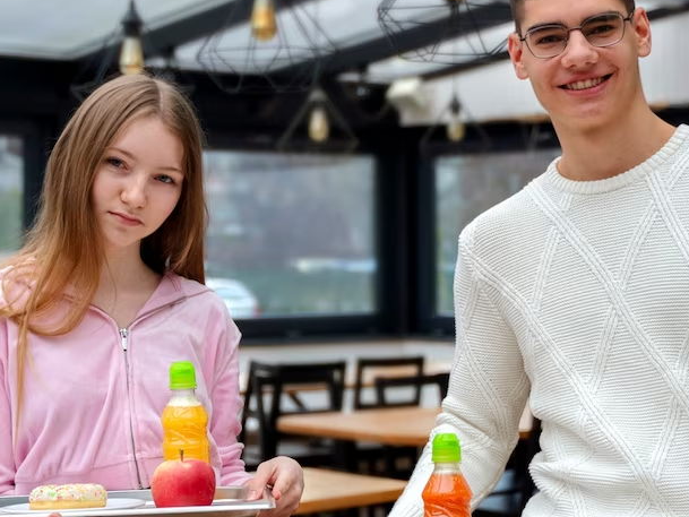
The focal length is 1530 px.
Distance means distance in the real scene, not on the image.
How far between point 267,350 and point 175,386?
822cm

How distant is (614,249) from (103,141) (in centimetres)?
62

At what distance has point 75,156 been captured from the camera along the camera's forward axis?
186cm

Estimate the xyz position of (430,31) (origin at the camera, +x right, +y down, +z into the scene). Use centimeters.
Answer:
(53, -140, 948)

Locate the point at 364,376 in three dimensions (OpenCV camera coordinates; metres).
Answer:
(0.13, 0.76, 9.82)

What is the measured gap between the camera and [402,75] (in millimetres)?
10267

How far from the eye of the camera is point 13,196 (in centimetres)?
908

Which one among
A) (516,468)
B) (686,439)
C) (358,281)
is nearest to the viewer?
(686,439)

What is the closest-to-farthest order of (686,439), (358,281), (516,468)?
(686,439)
(516,468)
(358,281)

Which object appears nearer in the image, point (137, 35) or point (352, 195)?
point (137, 35)

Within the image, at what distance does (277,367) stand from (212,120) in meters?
3.06

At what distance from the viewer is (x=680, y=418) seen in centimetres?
165

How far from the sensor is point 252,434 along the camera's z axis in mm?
8914

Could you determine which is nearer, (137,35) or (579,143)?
(579,143)

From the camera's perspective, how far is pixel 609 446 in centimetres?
167

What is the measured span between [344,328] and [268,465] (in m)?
8.70

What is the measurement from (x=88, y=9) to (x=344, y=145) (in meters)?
1.52

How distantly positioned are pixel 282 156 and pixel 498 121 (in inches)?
57.7

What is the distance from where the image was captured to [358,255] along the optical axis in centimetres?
1075

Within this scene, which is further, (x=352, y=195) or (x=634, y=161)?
(x=352, y=195)

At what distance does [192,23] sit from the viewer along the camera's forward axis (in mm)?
8564

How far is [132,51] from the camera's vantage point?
6.04 m

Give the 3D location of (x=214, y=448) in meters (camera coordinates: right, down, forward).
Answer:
(-0.16, 0.24, 1.94)
